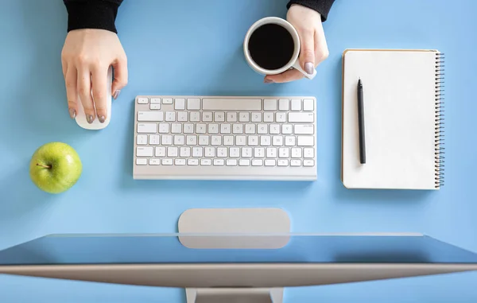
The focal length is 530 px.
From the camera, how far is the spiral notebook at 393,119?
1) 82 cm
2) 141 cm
1) 82 cm
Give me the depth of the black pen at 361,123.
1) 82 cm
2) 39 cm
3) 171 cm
1) 82 cm
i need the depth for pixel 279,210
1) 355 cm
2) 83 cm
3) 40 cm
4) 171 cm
2) 83 cm
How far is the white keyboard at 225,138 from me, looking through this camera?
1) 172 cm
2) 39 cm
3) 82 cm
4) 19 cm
3) 82 cm
